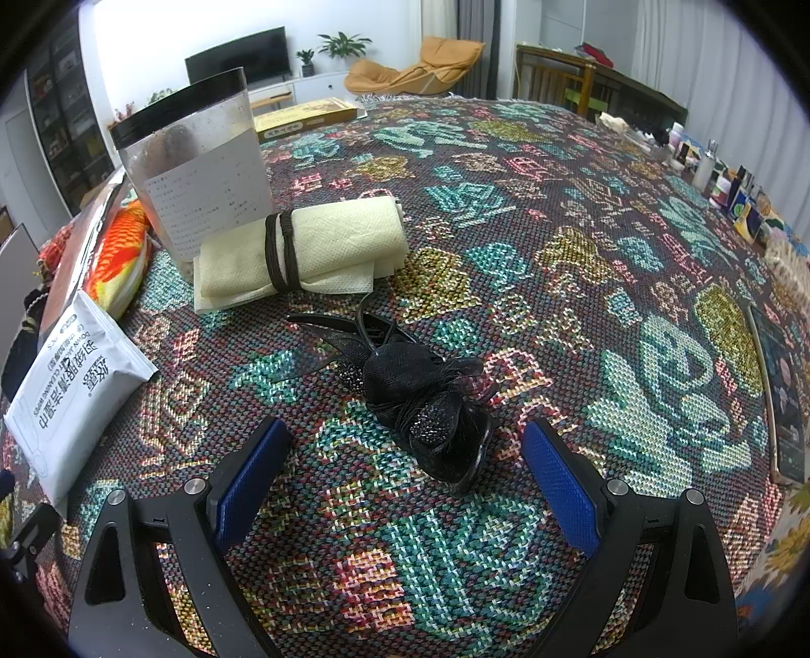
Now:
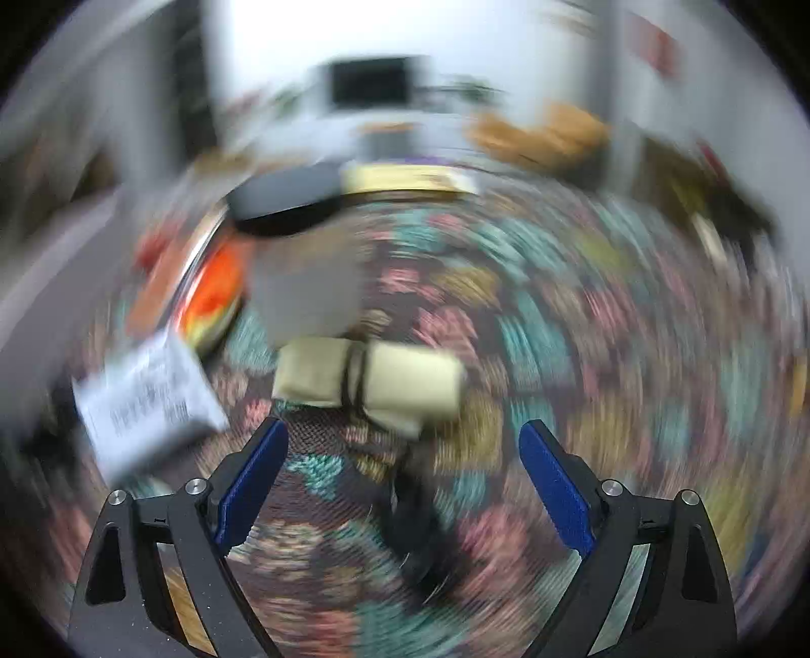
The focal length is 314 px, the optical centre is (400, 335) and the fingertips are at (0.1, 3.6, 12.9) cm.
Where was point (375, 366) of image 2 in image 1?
[299, 223]
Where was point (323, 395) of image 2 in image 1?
[250, 281]
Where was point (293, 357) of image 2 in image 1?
[209, 253]
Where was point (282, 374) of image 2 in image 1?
[199, 278]
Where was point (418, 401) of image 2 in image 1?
[360, 243]
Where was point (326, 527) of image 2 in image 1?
[300, 439]
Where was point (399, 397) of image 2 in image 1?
[337, 244]
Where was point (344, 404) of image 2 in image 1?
[277, 287]
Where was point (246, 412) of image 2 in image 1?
[173, 351]
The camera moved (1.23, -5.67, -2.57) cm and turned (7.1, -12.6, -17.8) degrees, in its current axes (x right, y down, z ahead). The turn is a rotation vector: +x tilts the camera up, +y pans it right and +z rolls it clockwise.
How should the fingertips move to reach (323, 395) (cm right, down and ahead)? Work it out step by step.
In image 1: (250, 281)
Lens distortion: too large to triangulate
Estimated depth ~ 16.9 cm
Right of the camera ~ -4.3 cm
Down from the camera ~ 3.4 cm
From the fingertips = (right, down, depth) - fingertips = (-4.3, 3.4, 16.9) - (0.1, 3.6, 12.9) = (-4.4, -0.2, 4.0) cm
Between the fingers? no
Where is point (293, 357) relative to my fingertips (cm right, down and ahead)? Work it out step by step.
In image 1: (209, 253)
Lens distortion: too large to triangulate
Estimated depth ~ 17.5 cm
Right of the camera ~ -6.2 cm
Down from the camera ~ 1.3 cm
From the fingertips = (right, down, depth) - fingertips = (-6.2, 1.3, 17.5) - (0.1, 3.6, 12.9) = (-6.3, -2.3, 4.6) cm
Between the fingers? no
